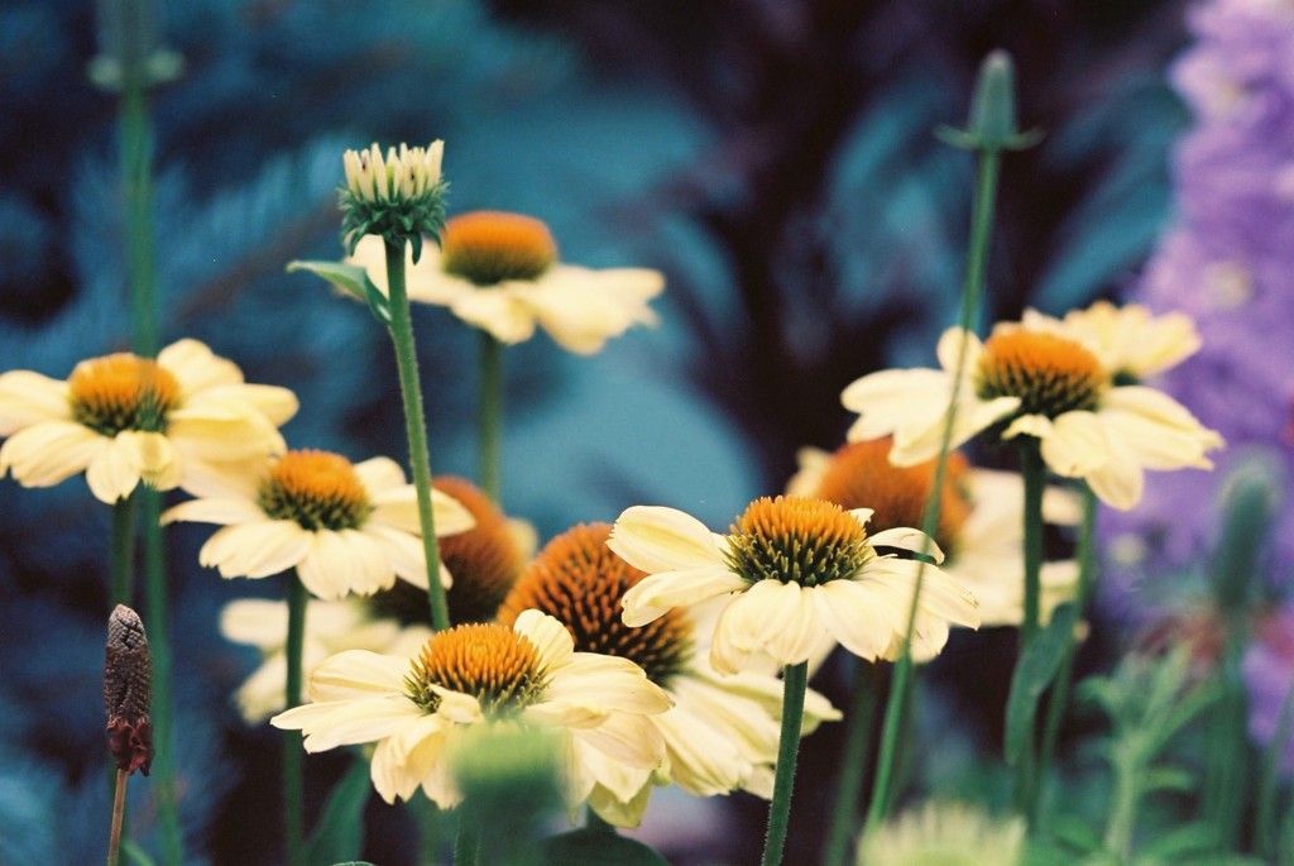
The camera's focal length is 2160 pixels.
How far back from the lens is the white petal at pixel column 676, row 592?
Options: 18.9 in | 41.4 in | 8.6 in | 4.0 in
18.9 in
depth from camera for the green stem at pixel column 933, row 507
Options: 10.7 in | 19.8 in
19.8 in
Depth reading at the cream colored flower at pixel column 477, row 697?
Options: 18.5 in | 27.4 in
18.5 in
